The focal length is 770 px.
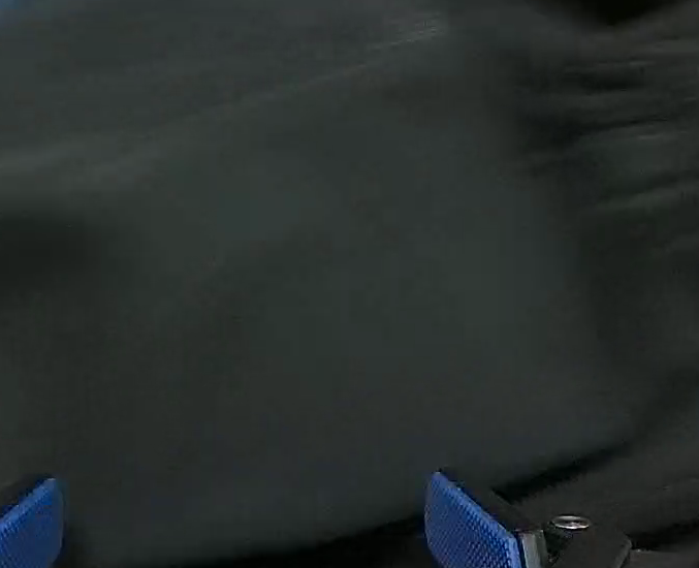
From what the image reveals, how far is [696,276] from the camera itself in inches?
8.58

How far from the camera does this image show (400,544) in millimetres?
177

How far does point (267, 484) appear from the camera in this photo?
172 millimetres

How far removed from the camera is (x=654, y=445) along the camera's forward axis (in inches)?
7.61

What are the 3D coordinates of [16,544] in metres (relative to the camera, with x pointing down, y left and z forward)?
(0.041, 0.051, 0.106)

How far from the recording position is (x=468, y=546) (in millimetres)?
118

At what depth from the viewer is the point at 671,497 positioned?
183mm

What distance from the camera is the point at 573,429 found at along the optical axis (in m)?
0.19

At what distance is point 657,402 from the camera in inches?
7.84

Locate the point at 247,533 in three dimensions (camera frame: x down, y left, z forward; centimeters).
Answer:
(5.6, 2.2, 16.5)
